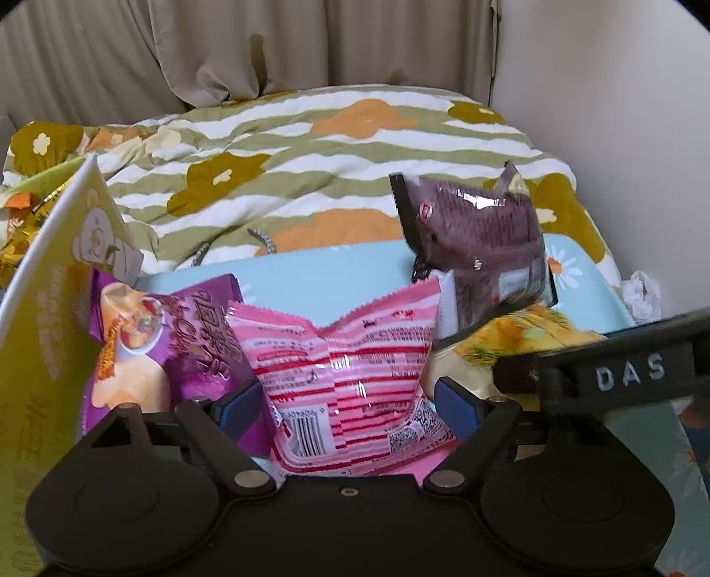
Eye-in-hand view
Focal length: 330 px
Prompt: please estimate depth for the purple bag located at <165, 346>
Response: The depth is 13.9 centimetres.

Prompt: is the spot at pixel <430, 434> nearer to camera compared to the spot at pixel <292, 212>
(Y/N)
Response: Y.

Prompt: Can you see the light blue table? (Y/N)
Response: Y.

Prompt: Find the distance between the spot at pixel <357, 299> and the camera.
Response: Approximately 23.5 centimetres.

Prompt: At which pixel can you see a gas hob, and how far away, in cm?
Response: I don't see any gas hob in this image.

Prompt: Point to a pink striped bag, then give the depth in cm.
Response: <346, 372>, 13.5 centimetres

